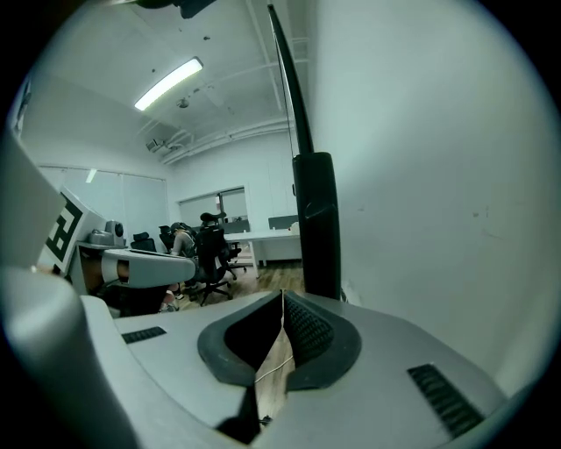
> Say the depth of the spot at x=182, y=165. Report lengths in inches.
~117.2 inches
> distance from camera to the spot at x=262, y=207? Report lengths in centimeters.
~278.1 centimeters
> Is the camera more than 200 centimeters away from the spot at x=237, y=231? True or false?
True
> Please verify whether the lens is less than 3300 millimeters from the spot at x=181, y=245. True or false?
True
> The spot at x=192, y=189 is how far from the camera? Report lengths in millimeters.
~2995 millimeters
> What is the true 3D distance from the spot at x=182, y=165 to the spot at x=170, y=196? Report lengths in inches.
~36.7 inches
